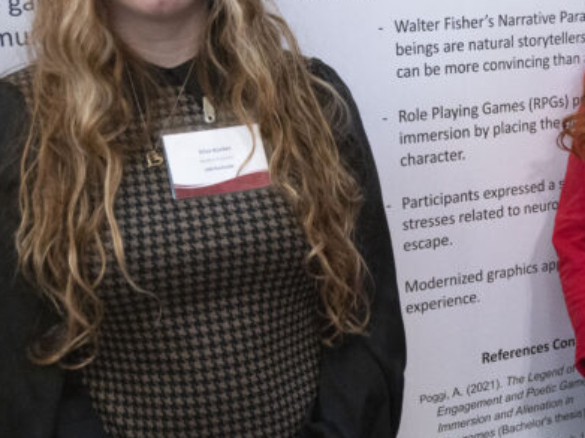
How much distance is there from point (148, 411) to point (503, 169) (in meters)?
0.86

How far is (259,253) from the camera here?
52.3 inches

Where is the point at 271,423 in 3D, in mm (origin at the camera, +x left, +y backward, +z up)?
(25, -1384, -261)

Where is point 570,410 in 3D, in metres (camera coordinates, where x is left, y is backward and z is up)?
(-0.54, -2.05, -0.38)

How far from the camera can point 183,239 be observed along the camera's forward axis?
130 centimetres

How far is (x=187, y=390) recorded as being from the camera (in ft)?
4.41

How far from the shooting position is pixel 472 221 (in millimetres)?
1912

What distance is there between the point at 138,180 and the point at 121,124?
7 centimetres

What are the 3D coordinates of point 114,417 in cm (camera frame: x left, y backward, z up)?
(21, -135, -24)

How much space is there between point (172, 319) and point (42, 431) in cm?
19

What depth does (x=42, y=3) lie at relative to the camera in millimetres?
1375

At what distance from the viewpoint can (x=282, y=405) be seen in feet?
4.56

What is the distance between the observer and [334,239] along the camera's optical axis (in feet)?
4.51

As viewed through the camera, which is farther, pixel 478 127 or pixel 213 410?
pixel 478 127

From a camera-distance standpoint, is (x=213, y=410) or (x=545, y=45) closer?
(x=213, y=410)

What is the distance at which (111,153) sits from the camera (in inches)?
51.3

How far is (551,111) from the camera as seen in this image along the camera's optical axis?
1.94 meters

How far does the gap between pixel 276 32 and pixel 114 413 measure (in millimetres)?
528

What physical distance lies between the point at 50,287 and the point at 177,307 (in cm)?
15

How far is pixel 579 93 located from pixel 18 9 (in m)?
0.98
